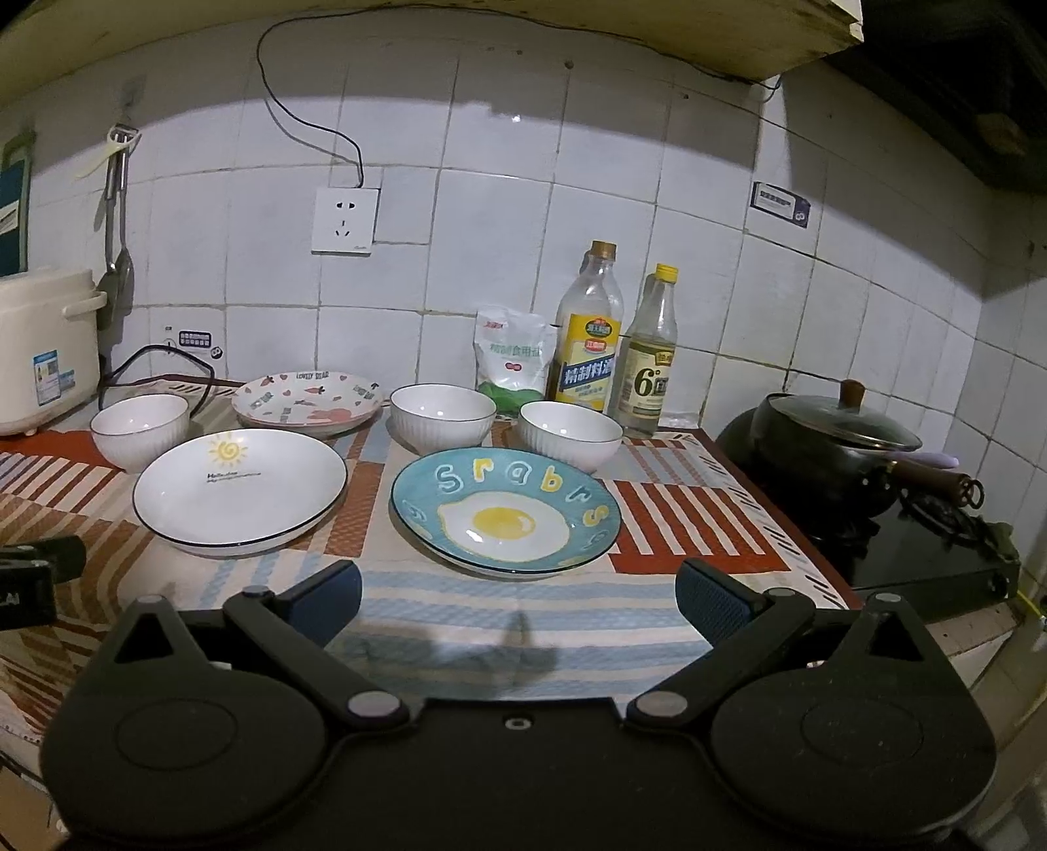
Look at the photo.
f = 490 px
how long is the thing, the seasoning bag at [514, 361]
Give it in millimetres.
around 147 mm
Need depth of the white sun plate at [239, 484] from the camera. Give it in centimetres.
around 41.7 cm
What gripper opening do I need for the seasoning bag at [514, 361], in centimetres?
around 10.4 cm
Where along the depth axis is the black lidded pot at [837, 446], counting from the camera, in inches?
around 20.2 in
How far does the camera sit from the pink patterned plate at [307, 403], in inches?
around 24.4 in
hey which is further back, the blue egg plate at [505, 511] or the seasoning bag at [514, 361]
the seasoning bag
